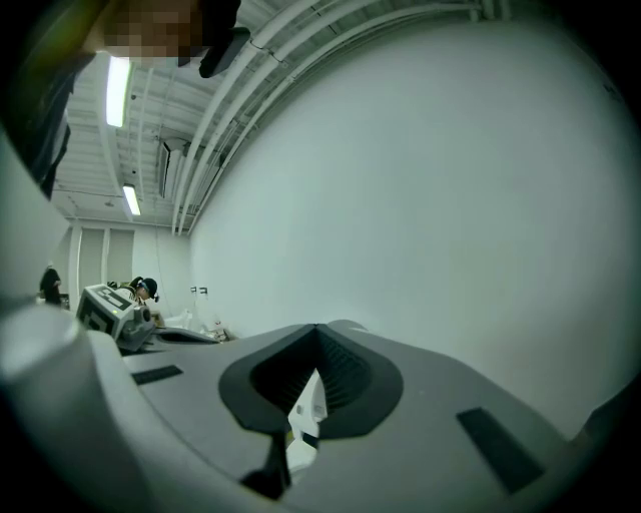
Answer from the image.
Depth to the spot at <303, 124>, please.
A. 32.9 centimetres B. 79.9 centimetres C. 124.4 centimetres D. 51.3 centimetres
B.
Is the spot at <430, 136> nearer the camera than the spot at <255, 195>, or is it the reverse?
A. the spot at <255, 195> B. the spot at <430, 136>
B.
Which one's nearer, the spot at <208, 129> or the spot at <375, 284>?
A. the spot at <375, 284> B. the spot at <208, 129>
A.
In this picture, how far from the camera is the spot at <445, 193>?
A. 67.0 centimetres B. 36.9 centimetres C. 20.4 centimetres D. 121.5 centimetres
B.
